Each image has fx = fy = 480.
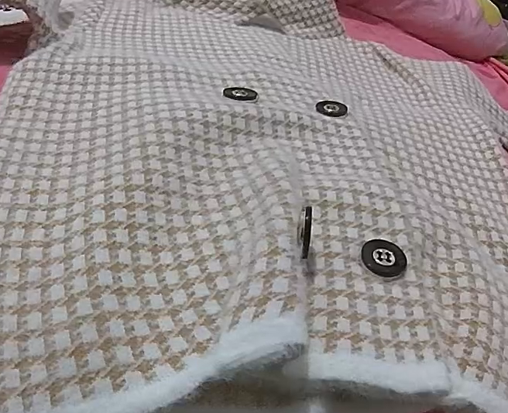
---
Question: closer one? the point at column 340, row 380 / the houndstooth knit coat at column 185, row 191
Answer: The point at column 340, row 380 sits closer.

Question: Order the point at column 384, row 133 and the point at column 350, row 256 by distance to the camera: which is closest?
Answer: It's the point at column 350, row 256.

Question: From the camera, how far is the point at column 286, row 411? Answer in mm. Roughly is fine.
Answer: It's 173 millimeters away.

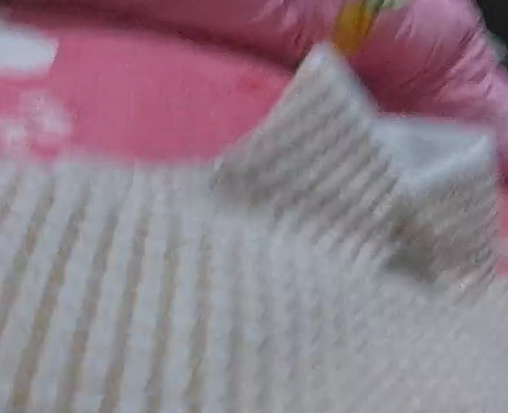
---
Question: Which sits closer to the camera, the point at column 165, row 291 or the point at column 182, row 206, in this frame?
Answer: the point at column 165, row 291

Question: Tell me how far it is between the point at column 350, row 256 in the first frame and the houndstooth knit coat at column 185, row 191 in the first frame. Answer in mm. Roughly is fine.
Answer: Looks like 87 millimeters.

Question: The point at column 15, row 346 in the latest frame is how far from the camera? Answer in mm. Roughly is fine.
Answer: Around 131 millimeters.

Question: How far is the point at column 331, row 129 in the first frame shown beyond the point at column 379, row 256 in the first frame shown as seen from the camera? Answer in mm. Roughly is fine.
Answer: That's about 106 millimeters.

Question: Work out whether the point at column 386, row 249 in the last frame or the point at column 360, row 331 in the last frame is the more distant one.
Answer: The more distant is the point at column 386, row 249 in the last frame.

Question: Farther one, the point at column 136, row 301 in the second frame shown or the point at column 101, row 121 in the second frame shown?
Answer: The point at column 101, row 121 in the second frame shown is more distant.

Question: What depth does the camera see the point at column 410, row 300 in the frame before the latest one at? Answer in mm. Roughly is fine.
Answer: Its depth is about 190 millimeters.

